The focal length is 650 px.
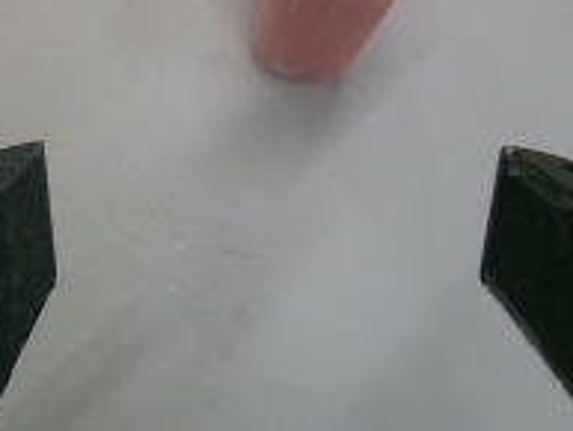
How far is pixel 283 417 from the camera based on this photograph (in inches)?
6.11

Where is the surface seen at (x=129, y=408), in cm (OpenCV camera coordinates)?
(-3.7, 4.5, 14.7)

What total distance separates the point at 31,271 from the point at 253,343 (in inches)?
2.94

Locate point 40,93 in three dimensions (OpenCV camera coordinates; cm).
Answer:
(-6.6, -3.2, 16.6)

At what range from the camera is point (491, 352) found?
0.174 meters

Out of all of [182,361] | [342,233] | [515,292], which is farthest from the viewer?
[342,233]

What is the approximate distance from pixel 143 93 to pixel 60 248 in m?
0.048

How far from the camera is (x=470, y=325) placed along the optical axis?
175mm

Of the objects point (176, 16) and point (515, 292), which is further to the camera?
point (176, 16)

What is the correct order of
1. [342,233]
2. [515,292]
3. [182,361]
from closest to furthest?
[515,292] < [182,361] < [342,233]

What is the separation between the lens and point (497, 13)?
0.696ft

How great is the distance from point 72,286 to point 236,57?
0.259ft

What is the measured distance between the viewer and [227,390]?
15.4 cm

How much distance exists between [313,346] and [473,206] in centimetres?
6.3

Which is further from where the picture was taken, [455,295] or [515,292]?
[455,295]

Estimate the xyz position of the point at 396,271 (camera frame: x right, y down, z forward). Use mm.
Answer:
(29, 15, 175)

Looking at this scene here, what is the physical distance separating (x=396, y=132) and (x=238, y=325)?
7.3 centimetres

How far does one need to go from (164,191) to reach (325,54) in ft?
0.183

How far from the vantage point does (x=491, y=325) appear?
0.176 metres

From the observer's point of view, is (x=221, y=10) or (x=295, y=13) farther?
(x=221, y=10)

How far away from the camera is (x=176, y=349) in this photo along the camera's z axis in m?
0.154

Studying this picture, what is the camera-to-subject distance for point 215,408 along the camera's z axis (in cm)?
15.2

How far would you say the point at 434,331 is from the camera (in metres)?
0.172
